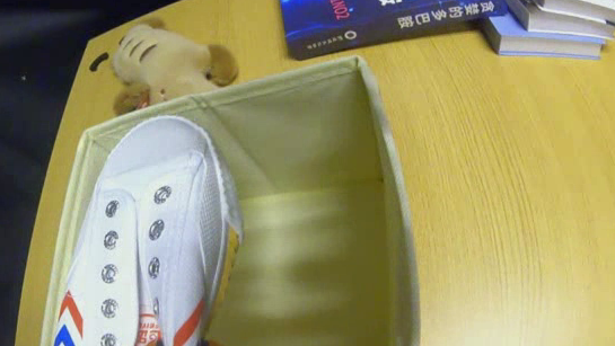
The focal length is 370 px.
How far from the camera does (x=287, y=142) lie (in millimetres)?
263

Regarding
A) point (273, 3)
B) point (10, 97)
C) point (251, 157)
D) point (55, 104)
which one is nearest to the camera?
point (251, 157)

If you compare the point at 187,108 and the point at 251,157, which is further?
the point at 251,157

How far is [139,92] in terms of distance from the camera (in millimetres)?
387

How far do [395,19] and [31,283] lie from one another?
0.63 meters

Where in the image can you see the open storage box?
(392, 229)

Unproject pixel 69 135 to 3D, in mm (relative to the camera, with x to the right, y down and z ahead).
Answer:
(-395, -81, 530)

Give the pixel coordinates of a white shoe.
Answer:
(148, 251)

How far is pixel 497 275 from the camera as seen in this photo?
0.27 m

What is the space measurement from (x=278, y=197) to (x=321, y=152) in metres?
0.10

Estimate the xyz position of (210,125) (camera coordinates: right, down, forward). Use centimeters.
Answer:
(-6.2, -3.6, 23.5)

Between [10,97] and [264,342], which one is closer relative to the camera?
[264,342]

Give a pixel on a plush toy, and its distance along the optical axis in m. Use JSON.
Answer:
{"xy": [172, 65], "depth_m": 0.400}

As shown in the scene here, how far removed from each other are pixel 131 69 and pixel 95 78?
0.694 feet

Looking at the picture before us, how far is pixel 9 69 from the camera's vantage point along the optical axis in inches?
25.83

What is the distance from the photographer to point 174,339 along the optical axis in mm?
115

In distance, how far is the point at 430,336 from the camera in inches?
10.47

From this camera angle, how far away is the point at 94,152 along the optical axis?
0.745 ft

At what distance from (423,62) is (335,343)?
33.3cm

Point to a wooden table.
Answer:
(525,251)

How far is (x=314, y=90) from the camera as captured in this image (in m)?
0.21
